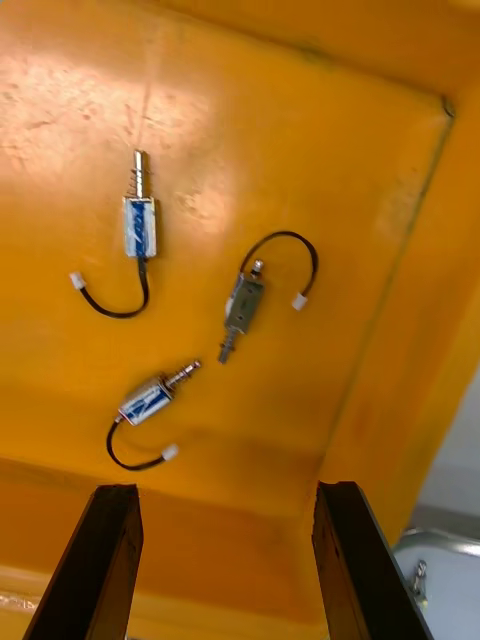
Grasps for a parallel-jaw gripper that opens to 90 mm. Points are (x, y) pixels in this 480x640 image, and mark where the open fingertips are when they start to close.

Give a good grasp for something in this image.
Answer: [[203, 305], [264, 329]]

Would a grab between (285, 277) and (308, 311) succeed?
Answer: Yes

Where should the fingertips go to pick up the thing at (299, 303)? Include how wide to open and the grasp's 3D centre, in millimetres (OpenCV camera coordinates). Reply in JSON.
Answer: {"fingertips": [[272, 335], [340, 233]], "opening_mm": 67, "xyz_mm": [42, -13, 217]}

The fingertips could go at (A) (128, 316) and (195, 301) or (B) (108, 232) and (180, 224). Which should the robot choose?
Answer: B

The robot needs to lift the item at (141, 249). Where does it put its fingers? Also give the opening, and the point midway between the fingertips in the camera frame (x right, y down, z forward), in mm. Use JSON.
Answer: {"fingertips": [[110, 237], [178, 236]], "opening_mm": 36, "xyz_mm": [-46, -39, 209]}

